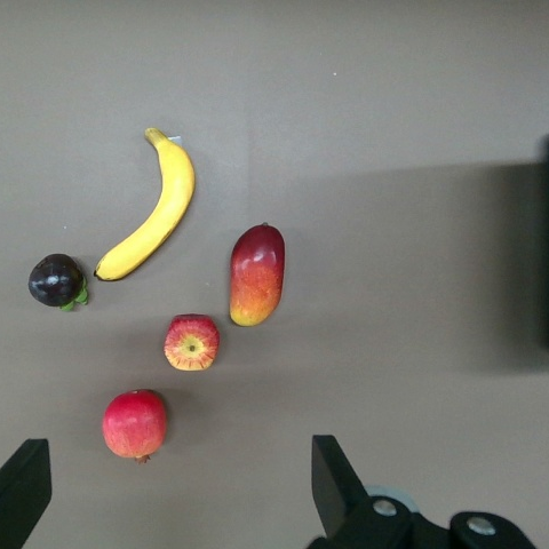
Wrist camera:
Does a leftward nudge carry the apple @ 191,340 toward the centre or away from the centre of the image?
Away from the centre
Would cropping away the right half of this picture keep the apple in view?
Yes
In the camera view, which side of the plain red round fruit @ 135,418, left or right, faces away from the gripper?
Left
